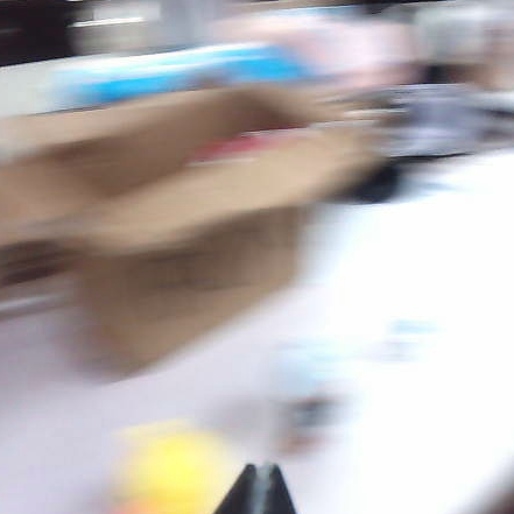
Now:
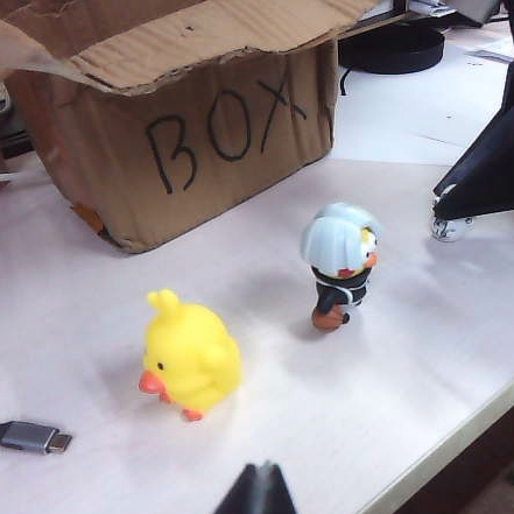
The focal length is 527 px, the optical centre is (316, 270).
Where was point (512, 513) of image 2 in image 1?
out of view
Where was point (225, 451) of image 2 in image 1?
out of view
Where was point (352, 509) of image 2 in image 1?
out of view
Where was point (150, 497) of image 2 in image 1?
out of view
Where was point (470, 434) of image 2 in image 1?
out of view
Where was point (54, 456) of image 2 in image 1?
out of view
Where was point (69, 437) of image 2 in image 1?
out of view
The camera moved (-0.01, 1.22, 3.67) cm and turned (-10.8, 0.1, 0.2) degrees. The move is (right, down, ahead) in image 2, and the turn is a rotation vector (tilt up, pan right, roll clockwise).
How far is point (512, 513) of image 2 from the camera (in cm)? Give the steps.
Same point in image 1: out of view, so can't triangulate
Depth ≈ 88.4 cm
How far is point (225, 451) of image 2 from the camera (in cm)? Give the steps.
Same point in image 1: out of view, so can't triangulate
Depth ≈ 22.5 cm
